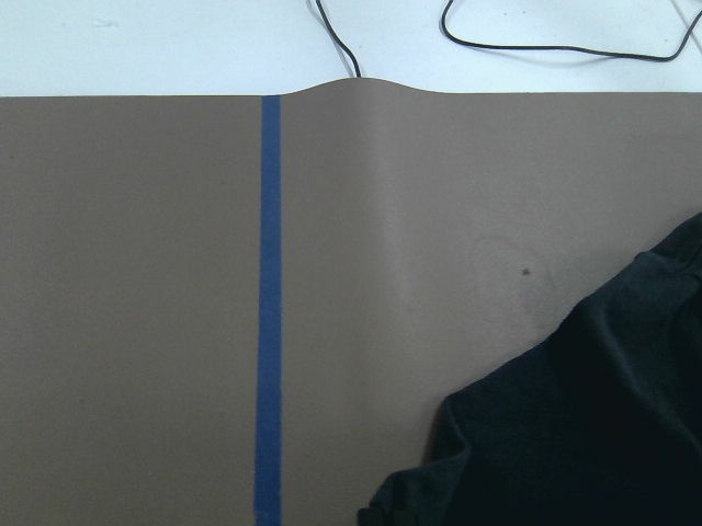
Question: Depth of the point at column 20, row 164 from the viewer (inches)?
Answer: 10.1

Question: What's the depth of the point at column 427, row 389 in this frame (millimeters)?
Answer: 215

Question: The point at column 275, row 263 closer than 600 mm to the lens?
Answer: yes

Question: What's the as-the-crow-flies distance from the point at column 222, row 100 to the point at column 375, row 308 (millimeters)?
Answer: 148

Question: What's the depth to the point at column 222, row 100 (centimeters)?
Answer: 28.3

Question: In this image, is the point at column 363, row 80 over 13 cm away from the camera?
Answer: yes

